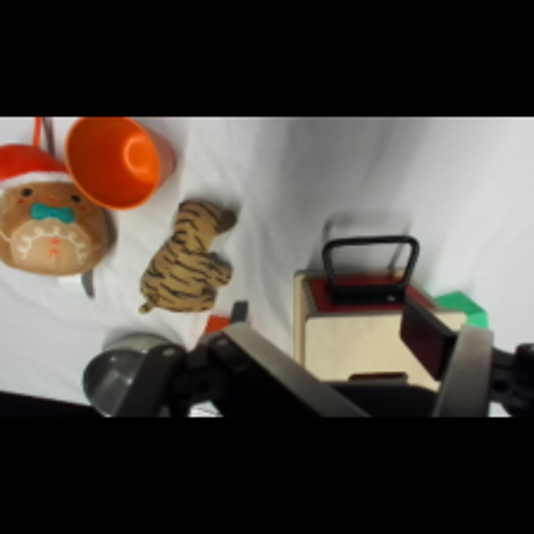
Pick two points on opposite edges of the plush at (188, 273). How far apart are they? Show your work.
Actual size ≈ 12.2 cm
Edge pixels: (169, 310), (223, 209)
Size in pixels = √((223 − 169)² + (310 − 209)²) = 115 px
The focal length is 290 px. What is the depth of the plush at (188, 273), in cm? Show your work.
Depth = focal length × actual size / size in pixels = 290 × 12.2 / 115 = 30.8 cm
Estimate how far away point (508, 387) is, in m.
0.101
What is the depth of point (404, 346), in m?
0.279
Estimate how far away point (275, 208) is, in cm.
33.4
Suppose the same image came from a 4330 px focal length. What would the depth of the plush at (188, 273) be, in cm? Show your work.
Depth = focal length × actual size / size in pixels = 4330 × 12.2 / 115 = 459.4 cm
